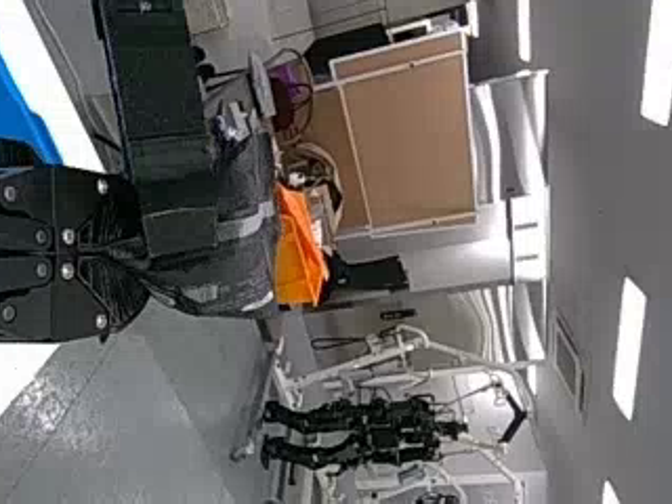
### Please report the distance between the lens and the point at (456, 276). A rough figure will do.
Approximately 5.10 metres

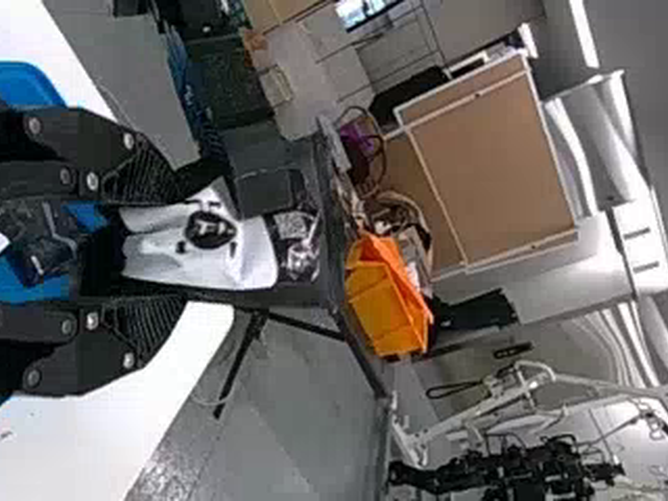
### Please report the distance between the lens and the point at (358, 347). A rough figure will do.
Approximately 1.31 metres

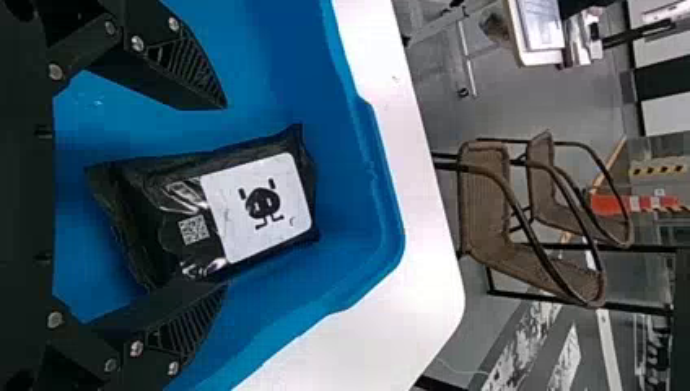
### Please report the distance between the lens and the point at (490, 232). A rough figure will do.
Approximately 1.32 metres

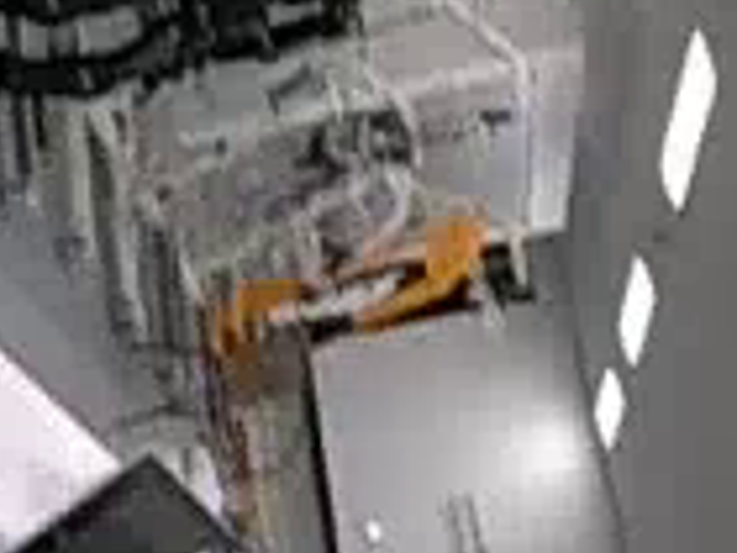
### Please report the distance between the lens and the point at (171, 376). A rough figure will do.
Approximately 5.27 metres

